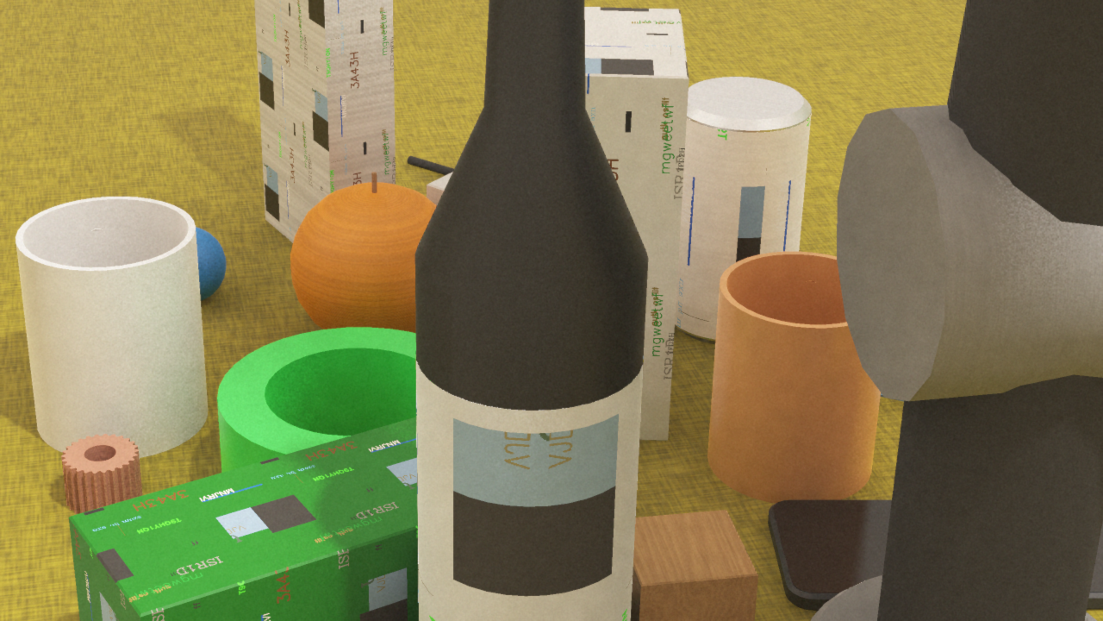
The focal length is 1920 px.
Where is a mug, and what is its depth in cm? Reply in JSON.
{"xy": [114, 322], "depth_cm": 82.8}
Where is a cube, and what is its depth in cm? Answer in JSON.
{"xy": [691, 569], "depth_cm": 71.6}
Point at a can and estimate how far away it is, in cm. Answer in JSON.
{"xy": [737, 186], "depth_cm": 92.4}
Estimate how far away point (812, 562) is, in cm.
78.6
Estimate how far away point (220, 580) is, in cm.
66.8
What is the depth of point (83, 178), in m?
1.136
